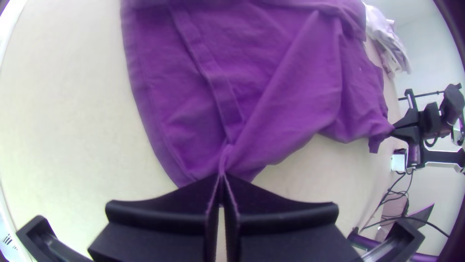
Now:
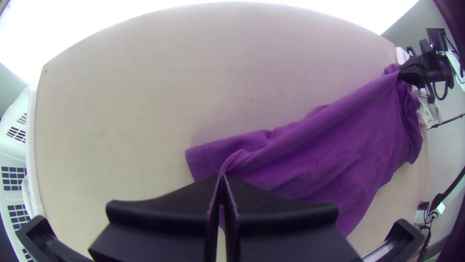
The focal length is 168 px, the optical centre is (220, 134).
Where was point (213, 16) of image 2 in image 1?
out of view
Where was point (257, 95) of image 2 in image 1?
out of view
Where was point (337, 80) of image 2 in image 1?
out of view
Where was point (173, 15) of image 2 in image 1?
out of view
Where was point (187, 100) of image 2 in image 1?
out of view
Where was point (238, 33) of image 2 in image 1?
out of view
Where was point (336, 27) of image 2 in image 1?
out of view
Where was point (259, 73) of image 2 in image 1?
out of view
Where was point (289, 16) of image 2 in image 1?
out of view
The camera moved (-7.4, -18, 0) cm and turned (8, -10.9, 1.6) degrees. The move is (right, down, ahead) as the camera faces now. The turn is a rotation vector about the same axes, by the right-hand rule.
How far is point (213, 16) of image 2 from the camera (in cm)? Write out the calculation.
Match in image 1: out of view, so can't triangulate
Depth by eye ≈ 21.0 cm
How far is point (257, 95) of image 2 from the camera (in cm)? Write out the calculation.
Match in image 1: out of view, so can't triangulate
Depth by eye ≈ 19.1 cm
